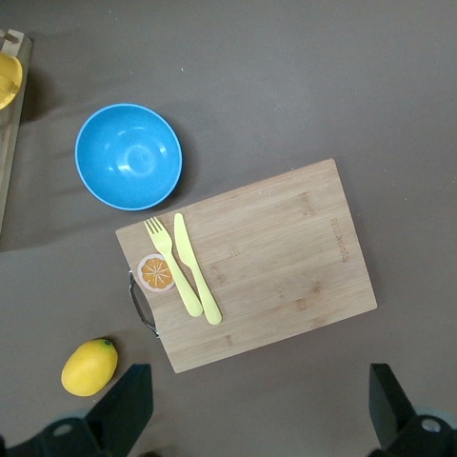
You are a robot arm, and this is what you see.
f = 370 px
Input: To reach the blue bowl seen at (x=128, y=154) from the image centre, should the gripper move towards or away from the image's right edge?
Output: Away from.
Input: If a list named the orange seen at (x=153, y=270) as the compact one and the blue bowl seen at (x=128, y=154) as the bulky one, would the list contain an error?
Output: No.
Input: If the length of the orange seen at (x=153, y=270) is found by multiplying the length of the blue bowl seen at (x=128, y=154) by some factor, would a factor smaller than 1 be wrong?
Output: No.
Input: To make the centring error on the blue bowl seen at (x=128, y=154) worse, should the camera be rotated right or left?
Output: Right.
